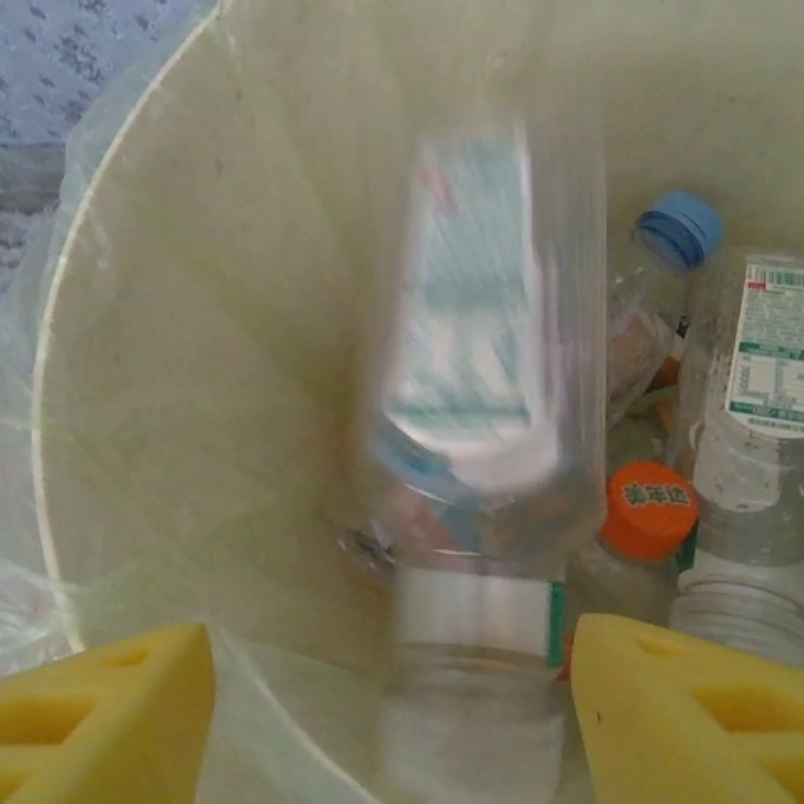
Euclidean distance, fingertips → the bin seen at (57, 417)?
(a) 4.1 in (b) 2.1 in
(a)
